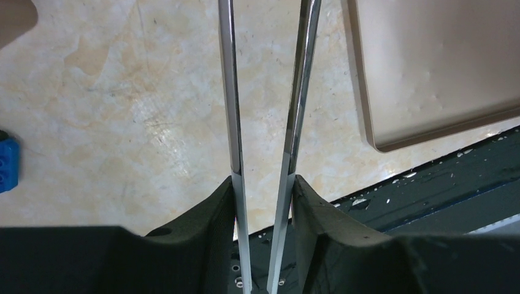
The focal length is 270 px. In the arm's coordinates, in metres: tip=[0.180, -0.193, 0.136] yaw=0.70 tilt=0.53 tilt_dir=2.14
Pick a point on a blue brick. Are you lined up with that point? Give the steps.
Blue brick: at (10, 147)
Spot straight below the gripper: (255, 123)
Offset right in the picture ~ -0.227 m
Offset up in the picture ~ -0.013 m
Picture right, in the arm's axes = (cos(yaw), sin(yaw)) = (cos(0.70), sin(0.70)) = (0.765, 0.644)
Picture up, in the arm's axes = (-sin(yaw), cos(yaw)) = (-0.644, 0.765)
Move = offset right * picture right + offset up * picture up = -0.227 * (0.765, 0.644) + (-0.013) * (-0.644, 0.765) = (-0.165, -0.156) m
Goal = tip + move = (0.180, -0.193) + (-0.165, -0.156) = (0.015, -0.349) m
Distance to move = sqrt((-0.165)**2 + (-0.156)**2) = 0.227 m
Lined up (within 0.02 m)? 0.227 >= 0.02, so no
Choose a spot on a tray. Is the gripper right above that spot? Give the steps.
Tray: at (434, 49)
Spot straight below the gripper: (255, 123)
Offset right in the picture ~ 0.172 m
Offset up in the picture ~ 0.072 m
Picture right, in the arm's axes = (cos(yaw), sin(yaw)) = (cos(0.70), sin(0.70)) = (0.765, 0.644)
Picture up, in the arm's axes = (-sin(yaw), cos(yaw)) = (-0.644, 0.765)
Move = offset right * picture right + offset up * picture up = 0.172 * (0.765, 0.644) + 0.072 * (-0.644, 0.765) = (0.085, 0.166) m
Goal = tip + move = (0.180, -0.193) + (0.085, 0.166) = (0.265, -0.027) m
Distance to move = sqrt(0.085**2 + 0.166**2) = 0.186 m
Lined up (within 0.02 m)? 0.186 >= 0.02, so no
